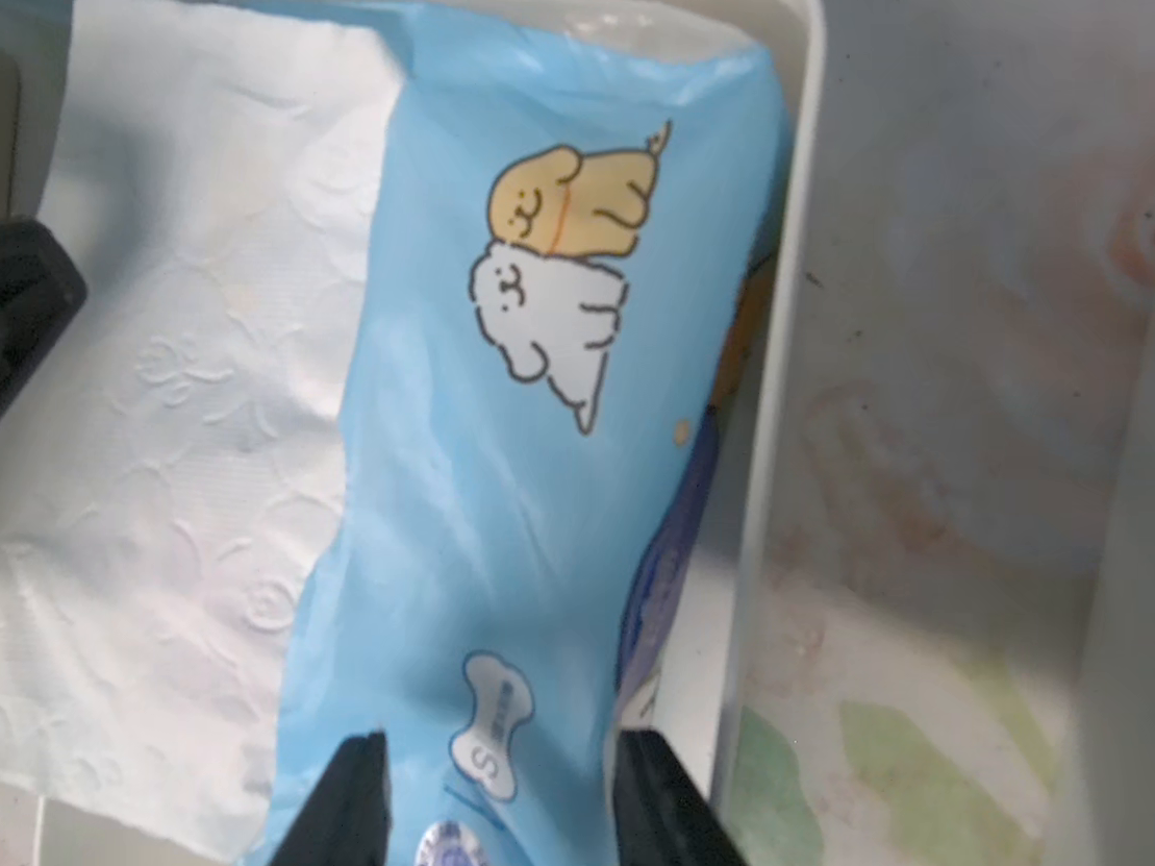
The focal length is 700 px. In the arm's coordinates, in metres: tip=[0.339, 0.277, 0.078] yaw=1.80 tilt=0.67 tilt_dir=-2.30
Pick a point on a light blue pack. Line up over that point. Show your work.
Light blue pack: at (554, 362)
Going straight down, the gripper lands at: (486, 760)
Error right in the image ≈ 0.009 m
Error up in the image ≈ 0.050 m
Image right, in the arm's axes = (cos(yaw), sin(yaw)) = (cos(1.80), sin(1.80)) = (-0.227, 0.974)
Image up, in the arm's axes = (-sin(yaw), cos(yaw)) = (-0.974, -0.227)
Move = error right × image right + error up × image up = 0.009 × (-0.227, 0.974) + 0.050 × (-0.974, -0.227) = (-0.051, -0.003) m
Goal = tip + move = (0.339, 0.277) + (-0.051, -0.003) = (0.288, 0.274) m
Distance to move = √((-0.051)² + (-0.003)²) = 0.051 m
Lined up before the move (within 0.02 m)? 0.051 ≥ 0.02, so no
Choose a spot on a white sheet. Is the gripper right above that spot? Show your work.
White sheet: at (206, 418)
Going straight down, the gripper lands at: (486, 760)
Error right in the image ≈ -0.055 m
Error up in the image ≈ 0.042 m
Image right, in the arm's axes = (cos(yaw), sin(yaw)) = (cos(1.80), sin(1.80)) = (-0.227, 0.974)
Image up, in the arm's axes = (-sin(yaw), cos(yaw)) = (-0.974, -0.227)
Move = error right × image right + error up × image up = -0.055 × (-0.227, 0.974) + 0.042 × (-0.974, -0.227) = (-0.028, -0.063) m
Goal = tip + move = (0.339, 0.277) + (-0.028, -0.063) = (0.311, 0.214) m
Distance to move = √((-0.028)² + (-0.063)²) = 0.069 m
Lined up (within 0.02 m)? 0.069 ≥ 0.02, so no
